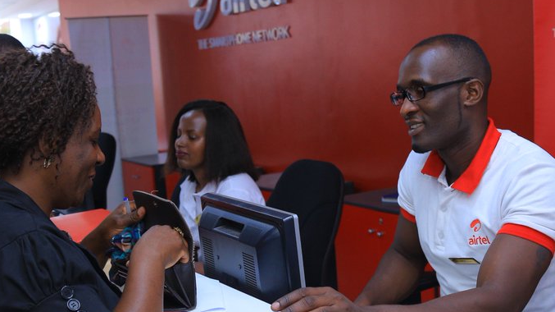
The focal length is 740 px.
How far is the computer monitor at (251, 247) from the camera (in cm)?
163.6
